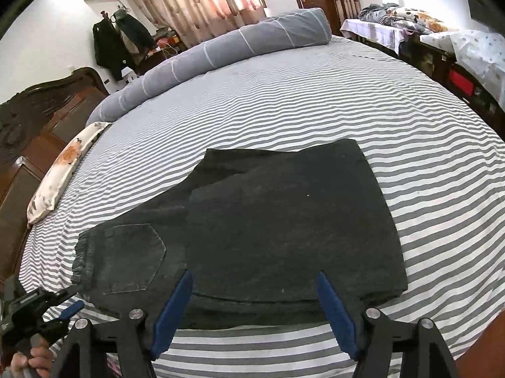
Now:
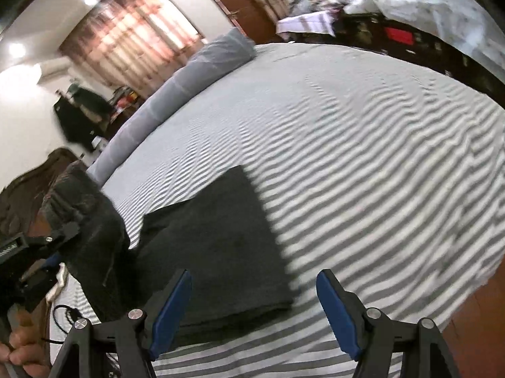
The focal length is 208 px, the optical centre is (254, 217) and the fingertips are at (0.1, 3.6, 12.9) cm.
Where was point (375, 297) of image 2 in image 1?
[450, 300]
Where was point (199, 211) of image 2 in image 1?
[295, 168]
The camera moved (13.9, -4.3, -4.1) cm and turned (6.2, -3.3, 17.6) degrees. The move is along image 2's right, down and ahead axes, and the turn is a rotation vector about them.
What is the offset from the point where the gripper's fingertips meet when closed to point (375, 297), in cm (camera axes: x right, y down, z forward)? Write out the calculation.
Match in image 1: (450, 300)
Lens distortion: too large to triangulate
Depth ≈ 14.7 cm
Right of the camera ≈ 10.4 cm
Down from the camera ≈ 6.9 cm
From the fingertips = (right, down, depth) - fingertips = (10.4, 6.9, 14.7) - (0.1, 3.6, 12.9) = (10.3, 3.3, 1.8) cm
Between the fingers? no
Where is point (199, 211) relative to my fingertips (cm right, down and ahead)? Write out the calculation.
Match in image 1: (295, 168)
Lens distortion: small
With the camera's turn undone = (295, 168) rotated by (-6.2, 3.3, -17.6) degrees = (293, 179)
Shift in x = 293 - 199 = 94 px
Pixels from centre = 293 - 254 = 39 px
Depth = (focal length · move right - pixels from centre · move ahead) / shift = (208 · 13.9 - 39 · (-4.1)) / 94 = (2891.2 - (-159.9)) / 94 = 3051.1 / 94 = 32.5 cm
Right of the camera ≈ -8.8 cm
Down from the camera ≈ -0.9 cm
From the fingertips = (right, down, depth) - fingertips = (-8.8, -0.9, 32.5) - (0.1, 3.6, 12.9) = (-8.9, -4.5, 19.6) cm
Between the fingers? no
